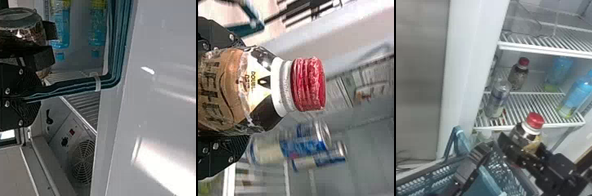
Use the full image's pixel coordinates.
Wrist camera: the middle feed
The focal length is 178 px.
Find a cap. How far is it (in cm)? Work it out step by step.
Pixel: (308, 83)
Edge pixels: (307, 59), (307, 110)
Size in the image = 110 − 59 = 51 px
Real size ≈ 3.4 cm
Distance from the camera = focal length × real size / size in the image = 178 × 3.4 / 51 = 11.9 cm
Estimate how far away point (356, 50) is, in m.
0.268
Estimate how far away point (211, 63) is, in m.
0.118
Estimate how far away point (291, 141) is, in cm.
26.8
